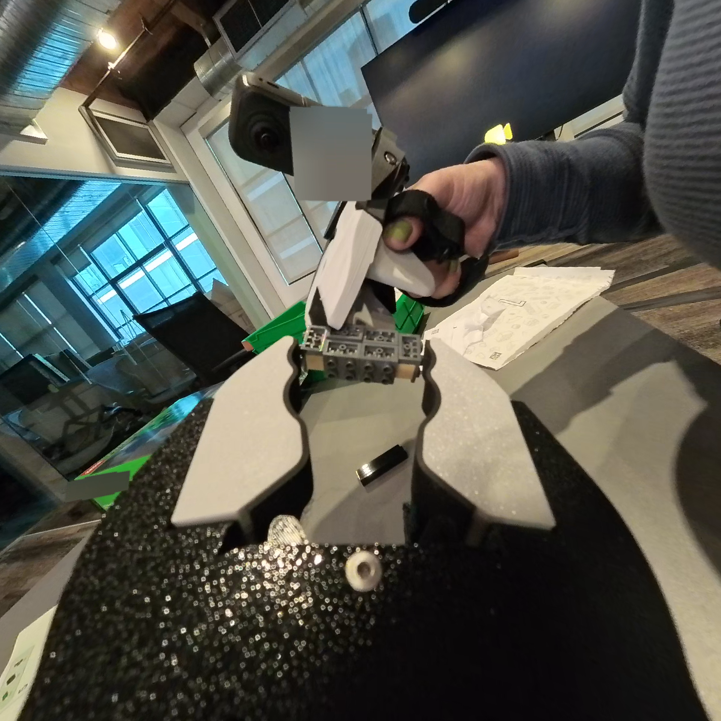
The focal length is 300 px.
> How far into the scene is the spot at pixel (179, 562), counting from the camera in mm?
54
> what depth is the spot at pixel (356, 240) at
Use mm.
137
> Now determine: the spot at pixel (703, 374) or the spot at pixel (288, 67), which is farther from the camera?
spot at pixel (288, 67)
> In this photo, does the spot at pixel (197, 154) lie less than 2000 millimetres from the point the shot was taken from? Write 1 for yes and 0 for no.
0
> How far is the spot at pixel (120, 105) from me, looking through this camera in mm?
3159
> How far back from the lens is the spot at pixel (696, 340) in mm?
1134
